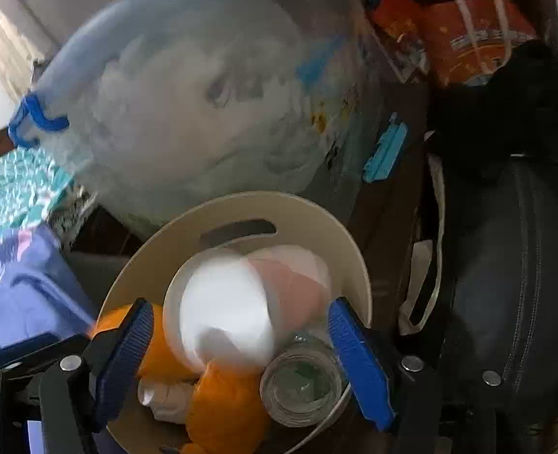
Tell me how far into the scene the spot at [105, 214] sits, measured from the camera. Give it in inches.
20.6 inches.
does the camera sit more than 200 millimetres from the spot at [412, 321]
yes
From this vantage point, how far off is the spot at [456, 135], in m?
Estimated at 0.447 metres.
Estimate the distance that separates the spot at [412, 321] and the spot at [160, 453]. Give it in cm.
~33.8 centimetres
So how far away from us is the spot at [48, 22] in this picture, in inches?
That's 8.7 inches.
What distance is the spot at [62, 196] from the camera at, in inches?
Roughly 17.8 inches.
